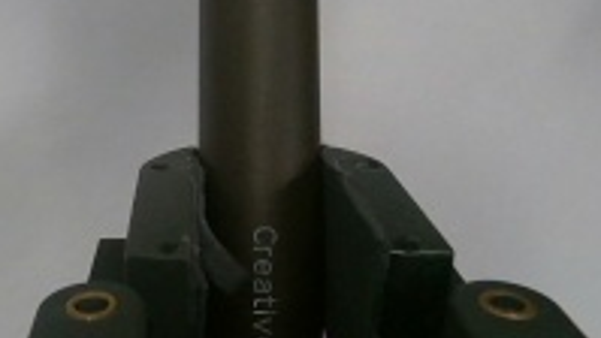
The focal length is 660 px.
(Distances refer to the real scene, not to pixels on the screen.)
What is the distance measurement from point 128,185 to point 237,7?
0.272 feet

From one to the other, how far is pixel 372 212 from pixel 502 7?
0.18 meters

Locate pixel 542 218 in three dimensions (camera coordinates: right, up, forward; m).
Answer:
(0.069, -0.015, 0.206)

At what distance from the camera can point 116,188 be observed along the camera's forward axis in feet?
0.52

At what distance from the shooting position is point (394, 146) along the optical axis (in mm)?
195

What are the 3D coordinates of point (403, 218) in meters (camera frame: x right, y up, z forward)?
(0.011, -0.006, 0.077)

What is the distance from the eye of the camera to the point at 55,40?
0.17 metres

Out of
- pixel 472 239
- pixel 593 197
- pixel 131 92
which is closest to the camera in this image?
pixel 131 92

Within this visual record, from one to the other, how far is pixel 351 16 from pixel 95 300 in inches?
6.21

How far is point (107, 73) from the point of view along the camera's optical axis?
0.17 metres

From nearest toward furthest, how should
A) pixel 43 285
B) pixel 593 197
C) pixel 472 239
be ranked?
1. pixel 43 285
2. pixel 472 239
3. pixel 593 197

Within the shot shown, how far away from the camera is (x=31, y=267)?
0.14 m

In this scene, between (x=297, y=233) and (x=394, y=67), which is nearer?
(x=297, y=233)

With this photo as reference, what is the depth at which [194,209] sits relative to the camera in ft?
0.25

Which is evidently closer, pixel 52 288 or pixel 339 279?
pixel 339 279

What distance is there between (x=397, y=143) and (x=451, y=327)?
127 millimetres

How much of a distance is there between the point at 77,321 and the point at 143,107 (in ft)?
0.37

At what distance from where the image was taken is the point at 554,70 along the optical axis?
23.1cm

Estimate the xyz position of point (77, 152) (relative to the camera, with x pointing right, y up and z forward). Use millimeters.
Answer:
(-56, 4, 158)

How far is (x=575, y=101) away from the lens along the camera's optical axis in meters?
0.23

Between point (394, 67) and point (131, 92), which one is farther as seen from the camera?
point (394, 67)

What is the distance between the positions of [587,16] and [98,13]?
168 mm

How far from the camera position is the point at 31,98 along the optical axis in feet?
0.52
